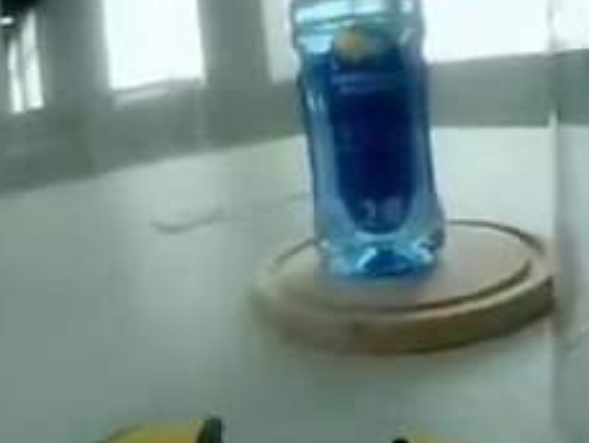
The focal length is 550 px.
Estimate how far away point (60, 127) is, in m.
1.09
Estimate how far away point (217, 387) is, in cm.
22.0
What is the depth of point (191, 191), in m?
0.73
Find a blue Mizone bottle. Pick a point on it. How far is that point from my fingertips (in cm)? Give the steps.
Where the fingertips would meet: pixel (317, 405), depth ≈ 12.4 cm
Blue Mizone bottle: pixel (366, 73), depth ≈ 24.7 cm
Forward = object depth - fingertip depth = 24.7 - 12.4 = 12.3 cm
Right of the fingertips ≈ 2.0 cm
Down from the fingertips ≈ -10.7 cm
Total distance = √(forward² + right² + down²) = √(12.3² + 2.0² + (-10.7)²) = 16.4 cm
